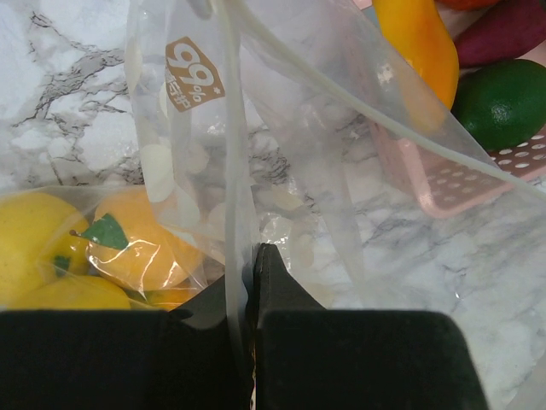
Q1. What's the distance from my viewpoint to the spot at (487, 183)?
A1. 237 mm

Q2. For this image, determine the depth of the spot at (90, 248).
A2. 207 mm

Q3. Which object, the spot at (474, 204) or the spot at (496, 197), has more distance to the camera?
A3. The spot at (496, 197)

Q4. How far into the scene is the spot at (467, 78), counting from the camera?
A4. 266 mm

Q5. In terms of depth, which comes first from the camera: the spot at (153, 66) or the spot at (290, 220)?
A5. The spot at (153, 66)

